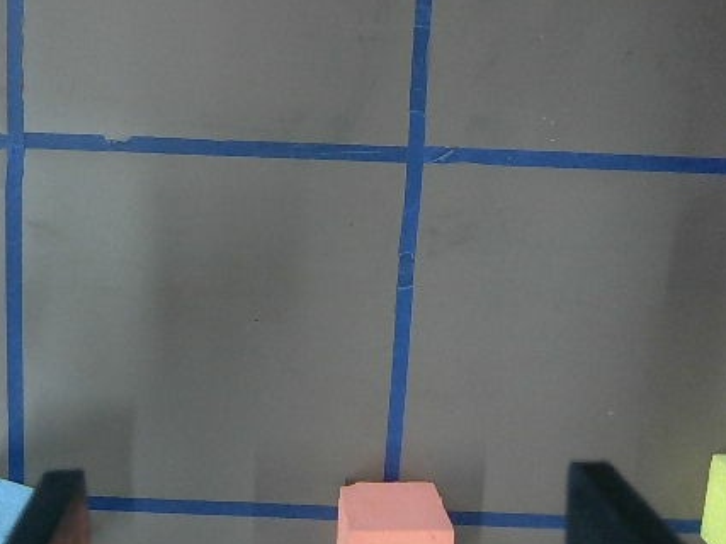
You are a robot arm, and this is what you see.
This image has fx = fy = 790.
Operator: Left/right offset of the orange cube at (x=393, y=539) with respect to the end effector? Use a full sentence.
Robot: The lateral shift required before the jaws line up with the orange cube at (x=393, y=539) is 6 cm right.
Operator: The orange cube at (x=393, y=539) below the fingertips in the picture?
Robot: Yes.
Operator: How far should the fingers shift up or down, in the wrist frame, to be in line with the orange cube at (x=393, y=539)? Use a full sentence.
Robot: From the hand camera's perspective, the orange cube at (x=393, y=539) is offset from the gripper centerline by 18 cm down.
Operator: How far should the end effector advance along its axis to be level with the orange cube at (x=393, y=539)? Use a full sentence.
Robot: The axial distance from the jaws to the orange cube at (x=393, y=539) is 29 cm.
